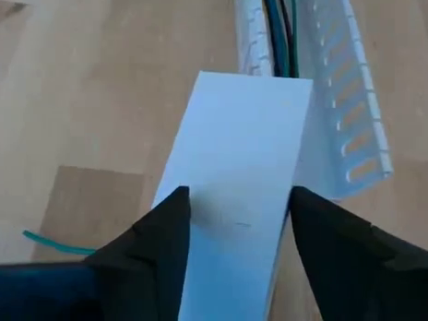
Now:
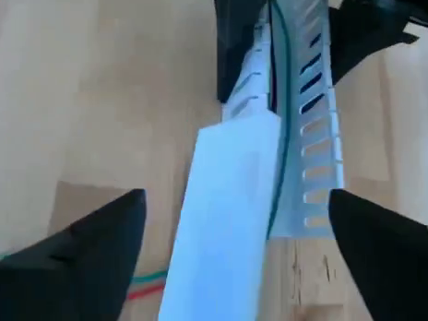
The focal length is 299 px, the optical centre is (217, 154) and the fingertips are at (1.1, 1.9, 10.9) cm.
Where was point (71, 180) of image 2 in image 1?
[72, 164]
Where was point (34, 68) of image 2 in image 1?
[45, 64]
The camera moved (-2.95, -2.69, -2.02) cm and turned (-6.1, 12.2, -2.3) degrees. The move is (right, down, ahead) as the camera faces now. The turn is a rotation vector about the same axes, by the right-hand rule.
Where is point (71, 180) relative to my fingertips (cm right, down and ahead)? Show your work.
Match in image 1: (72, 164)
Lens distortion: small
Without the rotation = (72, 164) rotated by (6.1, -12.2, 2.3) degrees = (-18, 123)
Parallax in x = -18 − 71 = -89 px
Pixels from centre = -18 − 217 = -235 px
Depth = (focal length × move right − pixels from centre × move ahead) / parallax = (299 × (-2.95) − (-235) × (-2.02)) / (-89) = (-882.05 − 474.7) / (-89) = -1356.75 / (-89) = 15.2 cm
Right of the camera = (x − centre x) × depth / focal length = (71 − 217) × 15.2 / 299 = -7.4 cm
Down from the camera = (y − centre y) × depth / focal length = (180 − 154) × 15.2 / 299 = 1.3 cm
Offset = (right, down, depth) − fingertips = (-7.4, 1.3, 15.2) − (1.1, 1.9, 10.9) = (-8.5, -0.6, 4.3) cm
Between the fingers? no
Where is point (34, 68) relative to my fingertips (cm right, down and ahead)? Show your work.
Match in image 1: (45, 64)
Lens distortion: small
Without the rotation = (45, 64) rotated by (6.1, -12.2, 2.3) degrees = (-59, -1)
Parallax in x = -59 − 34 = -93 px
Pixels from centre = -59 − 217 = -276 px
Depth = (focal length × move right − pixels from centre × move ahead) / parallax = (299 × (-2.95) − (-276) × (-2.02)) / (-93) = (-882.05 − 557.52) / (-93) = -1439.57 / (-93) = 15.5 cm
Right of the camera = (x − centre x) × depth / focal length = (34 − 217) × 15.5 / 299 = -9.5 cm
Down from the camera = (y − centre y) × depth / focal length = (68 − 154) × 15.5 / 299 = -4.5 cm
Offset = (right, down, depth) − fingertips = (-9.5, -4.5, 15.5) − (1.1, 1.9, 10.9) = (-10.6, -6.4, 4.6) cm
Between the fingers? no
